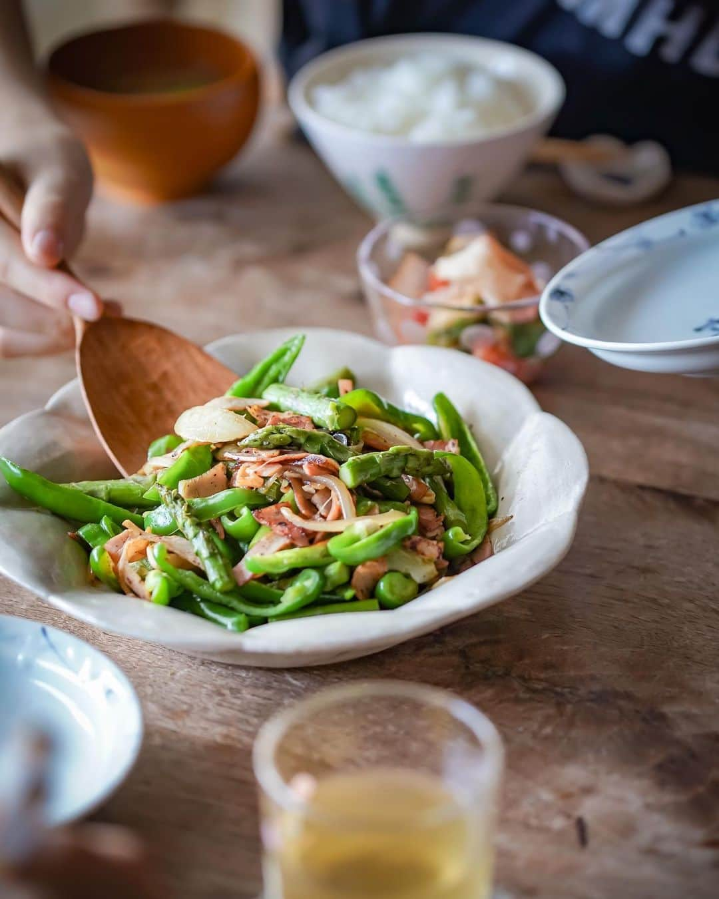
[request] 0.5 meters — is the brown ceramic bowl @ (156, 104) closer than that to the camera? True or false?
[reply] false
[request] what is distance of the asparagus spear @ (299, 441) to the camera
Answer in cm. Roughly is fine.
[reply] around 52 centimeters
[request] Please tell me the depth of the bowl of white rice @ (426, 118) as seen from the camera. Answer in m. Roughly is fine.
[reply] around 0.70 meters
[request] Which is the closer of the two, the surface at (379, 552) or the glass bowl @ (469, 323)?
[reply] the surface at (379, 552)
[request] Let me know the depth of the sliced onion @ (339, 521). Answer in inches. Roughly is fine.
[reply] around 20 inches
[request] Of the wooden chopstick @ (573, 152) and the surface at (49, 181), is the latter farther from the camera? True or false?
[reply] false
